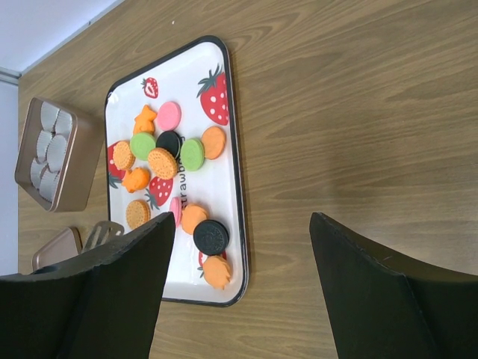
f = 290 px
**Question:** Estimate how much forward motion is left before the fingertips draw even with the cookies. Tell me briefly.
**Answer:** About 20.0cm.

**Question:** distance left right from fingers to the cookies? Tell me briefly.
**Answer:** Should be 10.2cm to the left.

